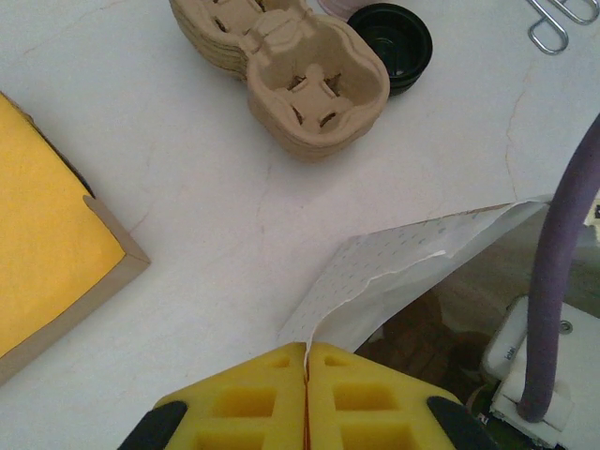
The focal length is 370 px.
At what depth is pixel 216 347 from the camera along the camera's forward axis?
32.3 cm

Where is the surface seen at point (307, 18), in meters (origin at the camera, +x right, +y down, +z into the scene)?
(0.006, -0.176, 0.313)

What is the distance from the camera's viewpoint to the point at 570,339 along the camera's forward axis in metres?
0.14

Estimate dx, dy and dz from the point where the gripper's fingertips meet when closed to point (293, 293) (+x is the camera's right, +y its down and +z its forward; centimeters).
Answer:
(-0.8, 2.9, 24.7)

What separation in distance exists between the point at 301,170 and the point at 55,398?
0.956 ft

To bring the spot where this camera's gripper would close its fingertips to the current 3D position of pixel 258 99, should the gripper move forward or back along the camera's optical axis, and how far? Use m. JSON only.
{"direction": "forward", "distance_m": 0.202}

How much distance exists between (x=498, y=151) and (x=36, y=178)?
452 mm

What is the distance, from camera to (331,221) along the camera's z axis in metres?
0.36

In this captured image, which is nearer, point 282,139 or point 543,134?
point 282,139

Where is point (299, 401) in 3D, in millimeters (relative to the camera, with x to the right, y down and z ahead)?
(0, 31, 64)

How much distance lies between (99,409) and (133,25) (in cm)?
37.1

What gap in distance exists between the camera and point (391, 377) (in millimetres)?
71

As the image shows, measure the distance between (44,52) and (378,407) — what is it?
0.45 meters

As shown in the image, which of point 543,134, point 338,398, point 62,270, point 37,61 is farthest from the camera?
point 543,134

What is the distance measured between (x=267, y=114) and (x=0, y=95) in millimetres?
241

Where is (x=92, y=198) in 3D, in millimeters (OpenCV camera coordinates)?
(-175, -22, 307)

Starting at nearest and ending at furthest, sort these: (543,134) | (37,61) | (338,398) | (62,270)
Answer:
(338,398)
(62,270)
(37,61)
(543,134)

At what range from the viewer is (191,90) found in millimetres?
374

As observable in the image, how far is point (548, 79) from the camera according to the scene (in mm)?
424

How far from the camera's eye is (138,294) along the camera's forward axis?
326mm

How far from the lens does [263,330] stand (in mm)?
331

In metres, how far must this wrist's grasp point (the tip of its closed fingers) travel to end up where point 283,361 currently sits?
0.01

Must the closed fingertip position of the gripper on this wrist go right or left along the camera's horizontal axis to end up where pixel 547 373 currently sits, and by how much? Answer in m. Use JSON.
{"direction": "right", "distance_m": 0.067}

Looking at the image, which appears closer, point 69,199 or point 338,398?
point 338,398

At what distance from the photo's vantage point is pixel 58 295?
299mm

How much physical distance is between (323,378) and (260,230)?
0.929 ft

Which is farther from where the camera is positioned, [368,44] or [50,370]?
[368,44]
